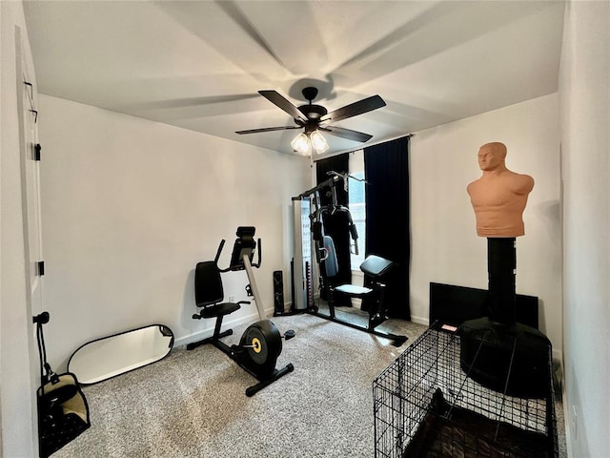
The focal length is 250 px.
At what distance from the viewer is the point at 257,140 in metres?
3.58

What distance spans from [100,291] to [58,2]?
2.27 metres

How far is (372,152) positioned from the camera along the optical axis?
3746 mm

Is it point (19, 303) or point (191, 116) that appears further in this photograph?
point (191, 116)

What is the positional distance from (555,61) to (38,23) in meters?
3.43

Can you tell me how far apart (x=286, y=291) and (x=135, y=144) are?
2.86m

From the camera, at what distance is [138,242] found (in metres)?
2.74

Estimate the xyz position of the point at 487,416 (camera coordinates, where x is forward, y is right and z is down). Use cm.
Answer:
(166, 120, 123)

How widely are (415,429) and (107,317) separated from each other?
2.87 m

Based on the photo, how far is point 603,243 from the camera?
2.36 ft

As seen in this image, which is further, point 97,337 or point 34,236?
point 97,337

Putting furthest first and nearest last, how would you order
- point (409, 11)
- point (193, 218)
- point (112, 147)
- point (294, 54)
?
point (193, 218), point (112, 147), point (294, 54), point (409, 11)

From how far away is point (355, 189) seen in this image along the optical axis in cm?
418

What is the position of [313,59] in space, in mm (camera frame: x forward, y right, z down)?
(1807, 58, -1210)

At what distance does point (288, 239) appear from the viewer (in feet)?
13.8

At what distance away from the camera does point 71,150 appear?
92.3 inches

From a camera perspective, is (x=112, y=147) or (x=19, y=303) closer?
(x=19, y=303)

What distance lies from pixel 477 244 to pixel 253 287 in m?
2.59

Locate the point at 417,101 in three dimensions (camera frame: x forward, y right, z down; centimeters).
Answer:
(252, 113, -127)

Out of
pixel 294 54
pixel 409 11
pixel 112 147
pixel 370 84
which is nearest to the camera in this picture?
pixel 409 11

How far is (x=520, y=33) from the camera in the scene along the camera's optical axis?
1599 mm

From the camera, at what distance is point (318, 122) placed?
222cm

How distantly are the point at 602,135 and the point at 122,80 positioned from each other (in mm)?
2819
